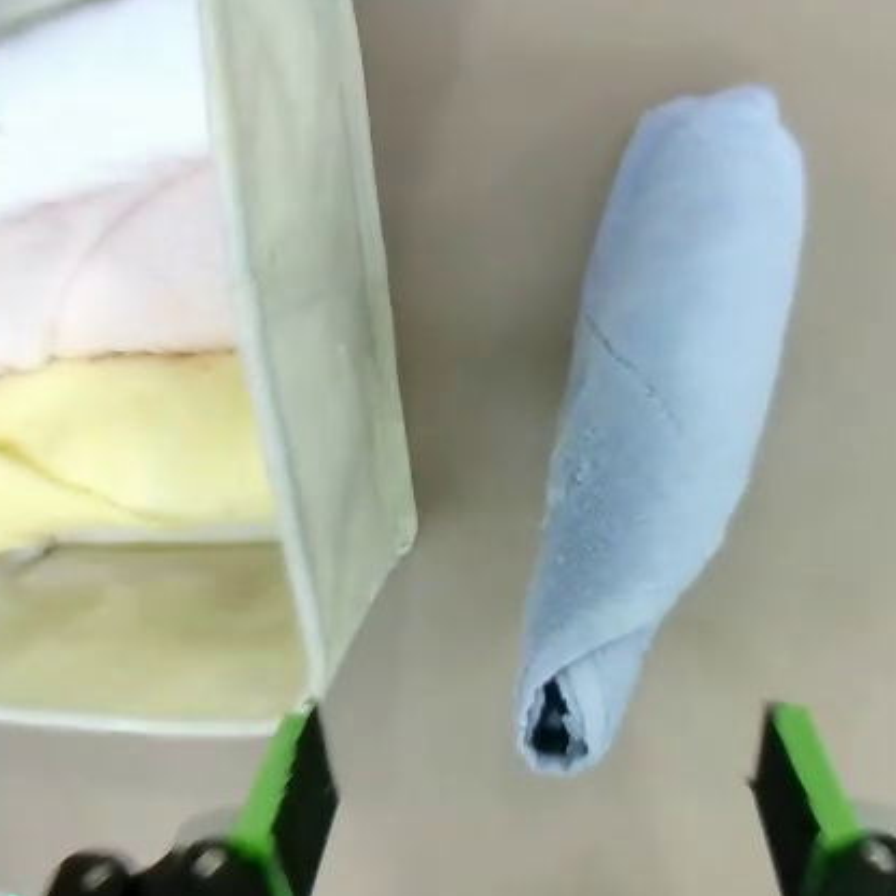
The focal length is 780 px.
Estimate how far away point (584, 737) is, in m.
0.19
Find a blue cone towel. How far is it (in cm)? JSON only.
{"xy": [666, 410], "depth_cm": 21.8}
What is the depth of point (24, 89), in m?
0.23
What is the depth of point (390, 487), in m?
0.35
